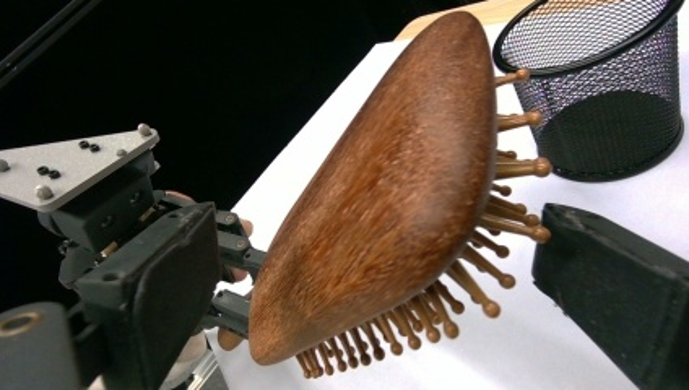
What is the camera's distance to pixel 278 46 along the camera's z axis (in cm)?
128.6

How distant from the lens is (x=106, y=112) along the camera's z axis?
101.7 centimetres

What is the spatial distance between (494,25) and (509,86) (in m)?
0.140

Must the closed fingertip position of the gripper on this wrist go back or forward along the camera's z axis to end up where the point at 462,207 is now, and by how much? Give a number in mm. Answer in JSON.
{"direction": "back", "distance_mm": 46}

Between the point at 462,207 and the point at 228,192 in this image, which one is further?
the point at 228,192

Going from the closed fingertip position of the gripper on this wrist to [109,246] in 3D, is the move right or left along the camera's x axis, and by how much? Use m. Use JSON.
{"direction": "left", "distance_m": 0.133}

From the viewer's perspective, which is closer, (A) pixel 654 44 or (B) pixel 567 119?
(A) pixel 654 44

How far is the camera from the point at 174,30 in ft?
3.502

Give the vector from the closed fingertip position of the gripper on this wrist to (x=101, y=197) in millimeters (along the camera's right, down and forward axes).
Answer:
(-125, -5, 55)

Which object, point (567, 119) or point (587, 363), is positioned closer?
point (587, 363)

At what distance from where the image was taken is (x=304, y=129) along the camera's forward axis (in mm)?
567

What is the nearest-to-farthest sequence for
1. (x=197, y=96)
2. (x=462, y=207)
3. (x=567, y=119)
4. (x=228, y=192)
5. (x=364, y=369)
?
(x=462, y=207), (x=567, y=119), (x=364, y=369), (x=197, y=96), (x=228, y=192)

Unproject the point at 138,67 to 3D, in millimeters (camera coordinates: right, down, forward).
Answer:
(-605, -375, 1036)

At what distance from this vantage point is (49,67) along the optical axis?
0.916m

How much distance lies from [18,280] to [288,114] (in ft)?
3.185

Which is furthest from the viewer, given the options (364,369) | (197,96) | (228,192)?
(228,192)

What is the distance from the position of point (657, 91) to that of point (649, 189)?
0.059 m

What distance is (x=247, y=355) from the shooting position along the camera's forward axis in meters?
0.328

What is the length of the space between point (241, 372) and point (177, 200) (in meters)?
0.188

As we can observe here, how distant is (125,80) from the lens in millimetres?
1025

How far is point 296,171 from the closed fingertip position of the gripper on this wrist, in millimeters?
394

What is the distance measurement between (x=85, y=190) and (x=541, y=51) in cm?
27.5

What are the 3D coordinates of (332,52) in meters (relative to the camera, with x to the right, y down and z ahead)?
(-0.047, -0.572, 1.427)

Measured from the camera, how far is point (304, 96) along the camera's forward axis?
140.5 cm

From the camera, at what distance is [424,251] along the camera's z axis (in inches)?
2.67

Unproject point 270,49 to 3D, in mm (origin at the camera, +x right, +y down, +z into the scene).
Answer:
(-264, -522, 1270)

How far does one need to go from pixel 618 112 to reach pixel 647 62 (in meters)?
0.028
